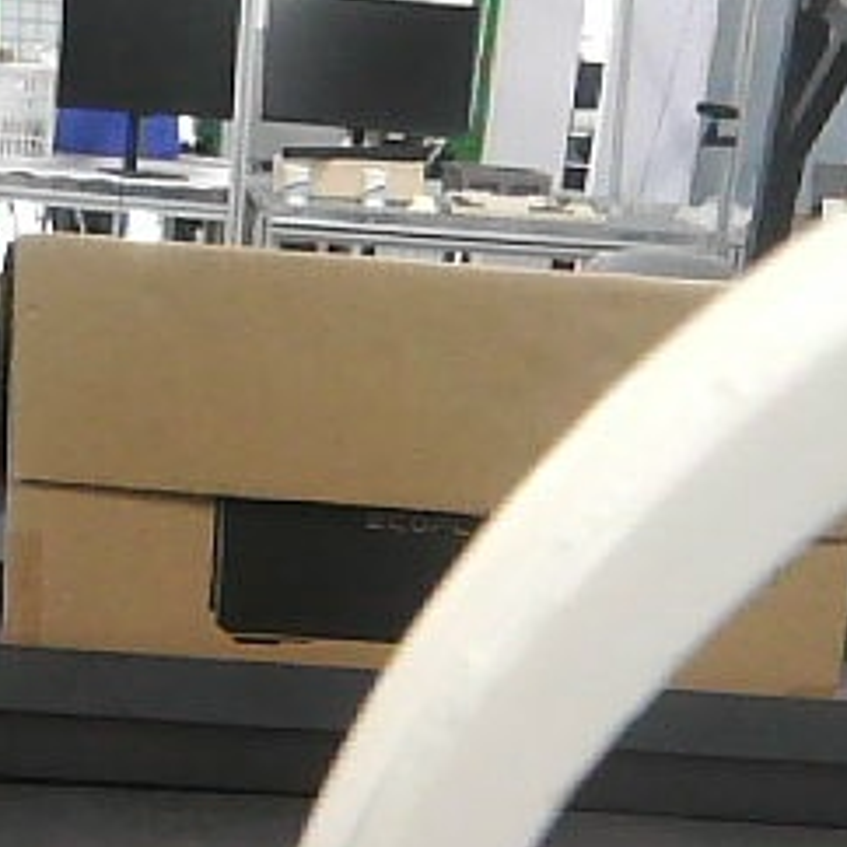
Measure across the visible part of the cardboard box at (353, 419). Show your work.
Actual size ≈ 21.2 cm
Opposite edges: (337, 664), (365, 259)
Apparent size = √((365 - 337)² + (664 - 259)²) = 406 px
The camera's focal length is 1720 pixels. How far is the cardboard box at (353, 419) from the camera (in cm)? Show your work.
Depth = focal length × actual size / apparent size = 1720 × 21.2 / 406 = 89.8 cm
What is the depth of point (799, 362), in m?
0.078
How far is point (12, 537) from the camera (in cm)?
90.1
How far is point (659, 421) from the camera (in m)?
0.080
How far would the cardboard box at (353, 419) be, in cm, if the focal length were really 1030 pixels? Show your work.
Depth = focal length × actual size / apparent size = 1030 × 21.2 / 406 = 53.8 cm
